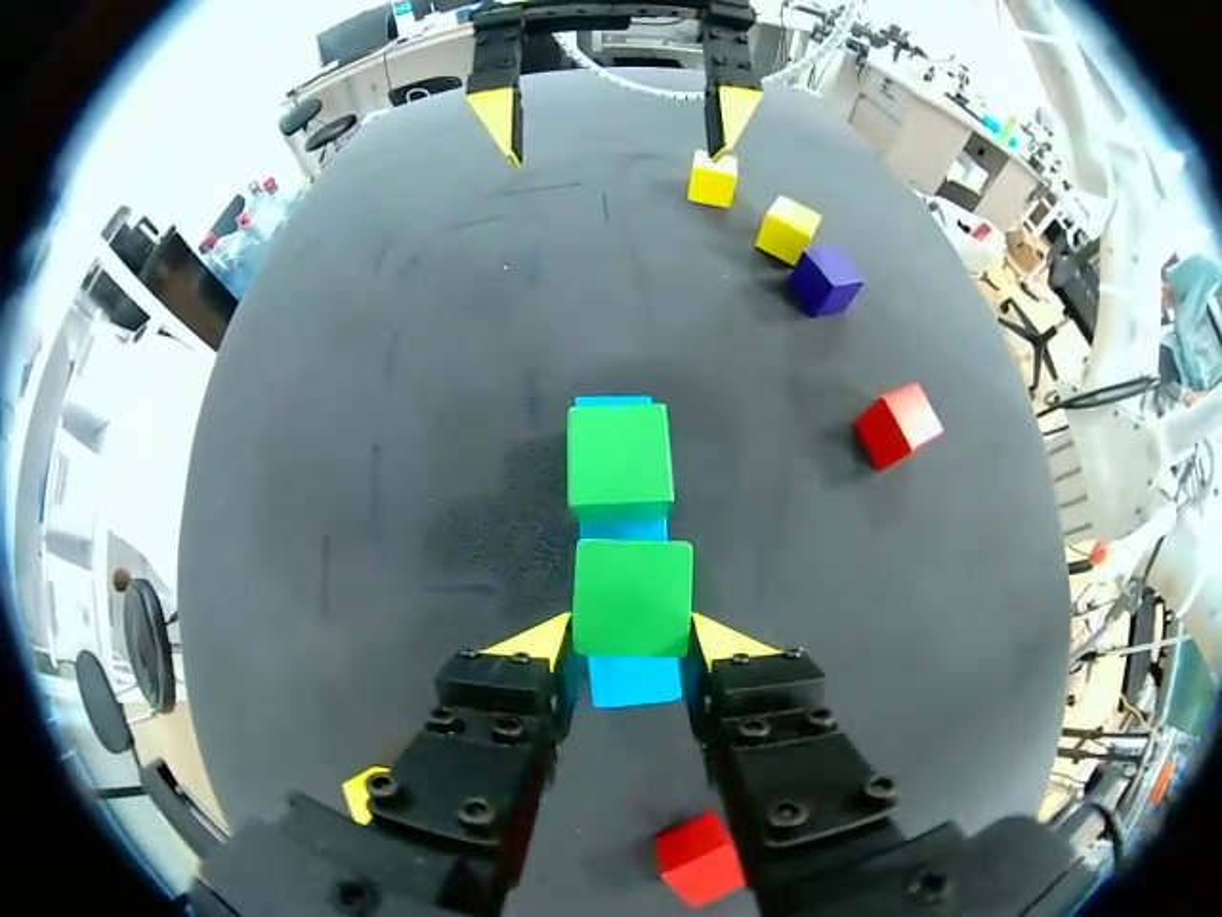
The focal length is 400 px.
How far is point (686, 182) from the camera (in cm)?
24.7
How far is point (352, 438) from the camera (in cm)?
17.7
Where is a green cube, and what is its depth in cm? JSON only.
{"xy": [631, 583], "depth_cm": 10.0}
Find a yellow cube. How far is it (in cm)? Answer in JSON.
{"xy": [791, 224], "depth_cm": 19.5}
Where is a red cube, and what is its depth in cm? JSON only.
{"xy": [902, 421], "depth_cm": 15.6}
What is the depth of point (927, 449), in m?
0.18
